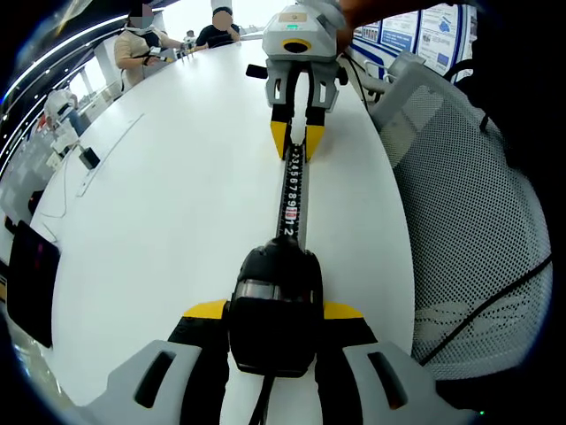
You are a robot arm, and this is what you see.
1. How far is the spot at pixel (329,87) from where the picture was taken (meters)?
0.174
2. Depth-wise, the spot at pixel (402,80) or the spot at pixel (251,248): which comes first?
spot at pixel (251,248)
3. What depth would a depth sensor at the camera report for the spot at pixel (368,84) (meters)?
1.257
